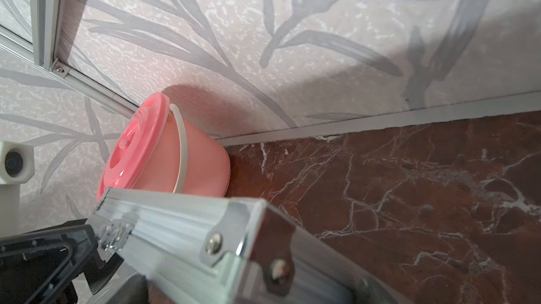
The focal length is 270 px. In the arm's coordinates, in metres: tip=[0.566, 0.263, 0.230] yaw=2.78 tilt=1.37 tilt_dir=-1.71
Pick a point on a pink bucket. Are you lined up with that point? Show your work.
Pink bucket: pixel (166, 157)
Spot straight below the gripper: (248, 286)
Gap right in the picture ≈ -0.252 m
Gap up in the picture ≈ 0.252 m
Picture right, in the arm's axes = (cos(yaw), sin(yaw)) = (cos(2.78), sin(2.78)) = (-0.935, 0.354)
Picture up, in the arm's axes = (-sin(yaw), cos(yaw)) = (-0.354, -0.935)
Move = gap right × picture right + gap up × picture up = -0.252 × (-0.935, 0.354) + 0.252 × (-0.354, -0.935) = (0.146, -0.325) m
Goal = tip + move = (0.566, 0.263) + (0.146, -0.325) = (0.712, -0.062) m
Length of the move = √(0.146² + (-0.325)²) = 0.356 m
Lined up (within 0.02 m)? 0.356 ≥ 0.02, so no
